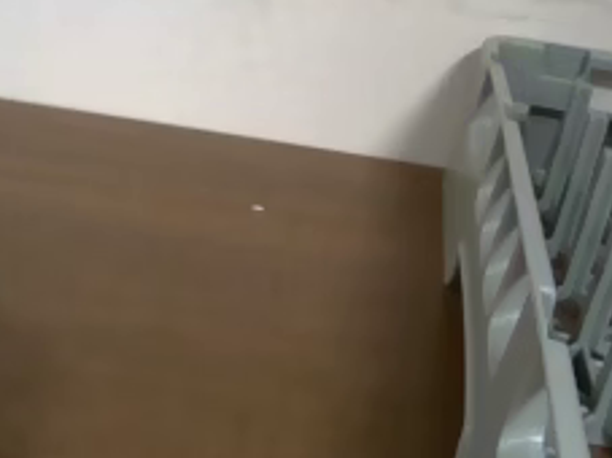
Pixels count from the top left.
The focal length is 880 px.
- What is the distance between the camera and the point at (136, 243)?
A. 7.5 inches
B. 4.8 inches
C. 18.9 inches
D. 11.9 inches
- C
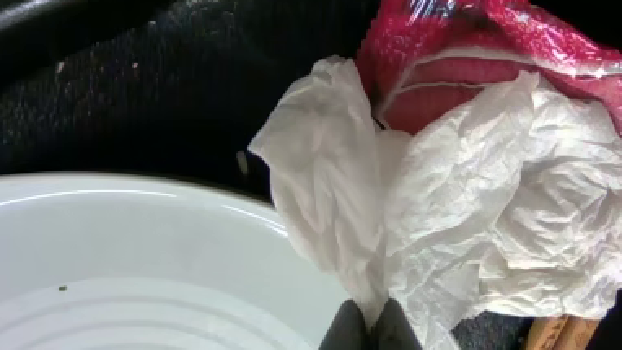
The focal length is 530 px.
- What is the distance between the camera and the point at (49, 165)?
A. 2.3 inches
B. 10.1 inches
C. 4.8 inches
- C
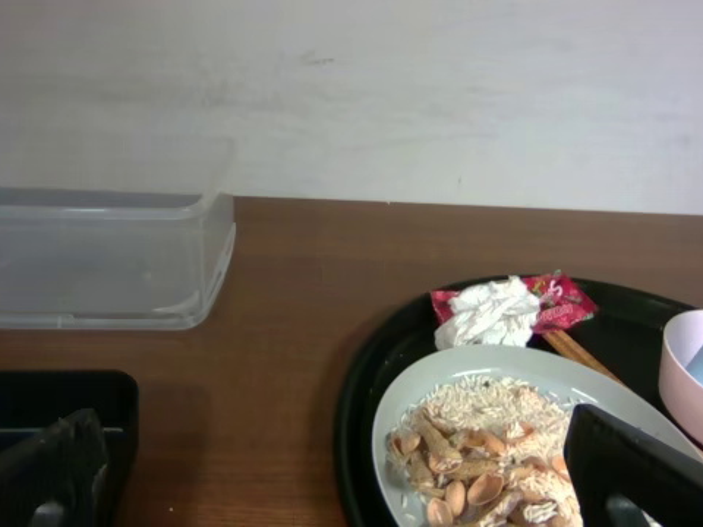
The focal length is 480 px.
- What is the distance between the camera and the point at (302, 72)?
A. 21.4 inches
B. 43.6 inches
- A
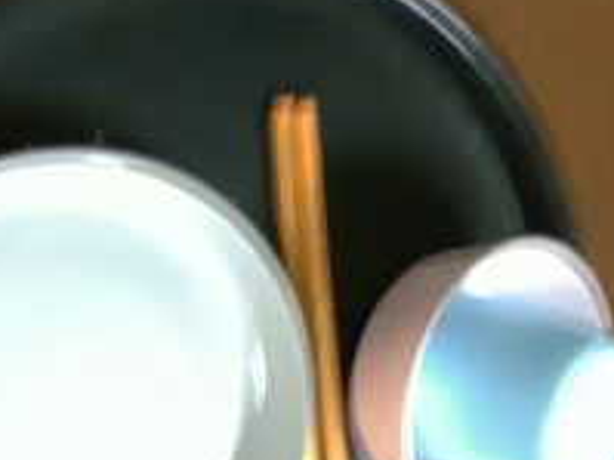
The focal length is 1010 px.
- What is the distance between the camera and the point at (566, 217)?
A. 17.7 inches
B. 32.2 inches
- A
